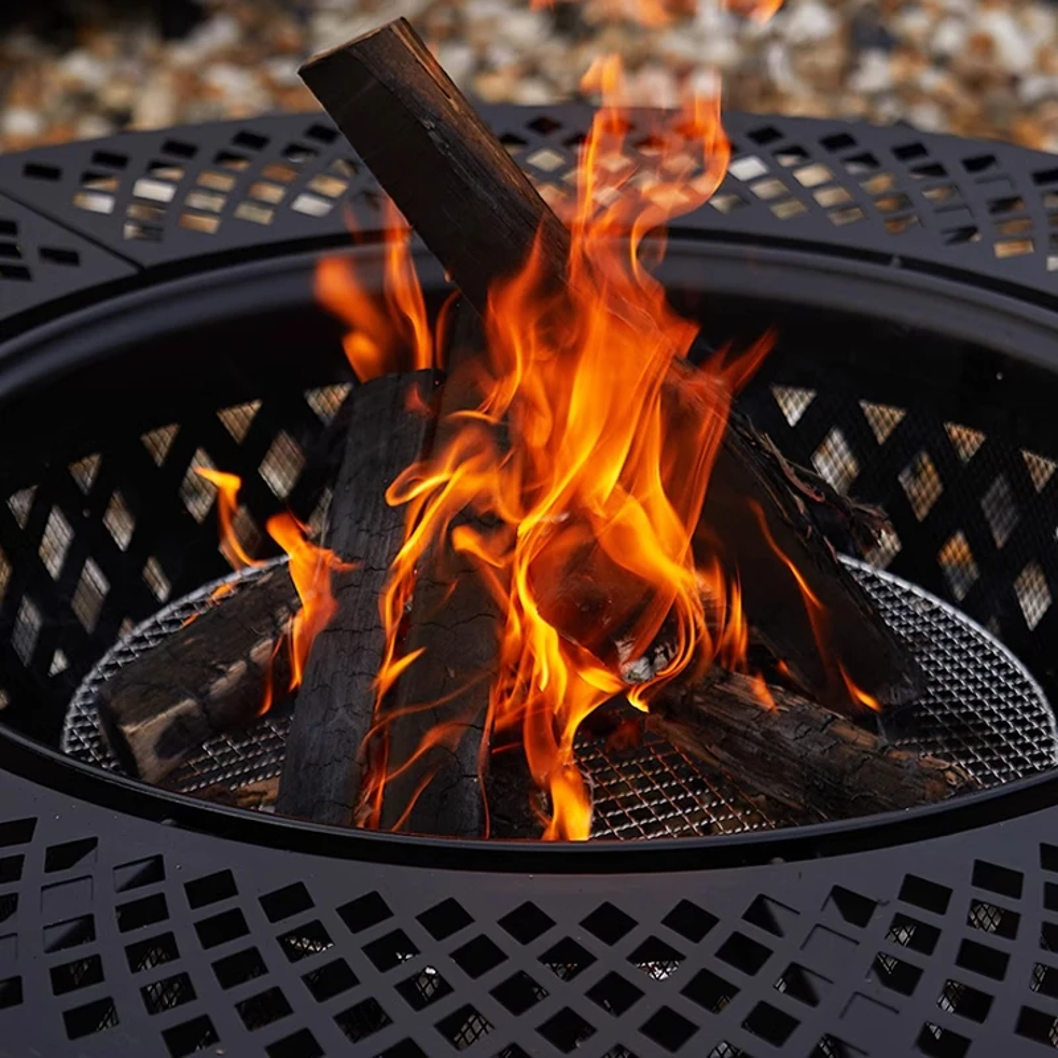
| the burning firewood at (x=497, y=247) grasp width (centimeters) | 7 |
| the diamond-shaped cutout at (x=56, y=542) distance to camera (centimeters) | 123 |
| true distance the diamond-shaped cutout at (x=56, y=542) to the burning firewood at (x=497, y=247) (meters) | 0.28 |
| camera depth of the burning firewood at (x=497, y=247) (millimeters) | 1107 |
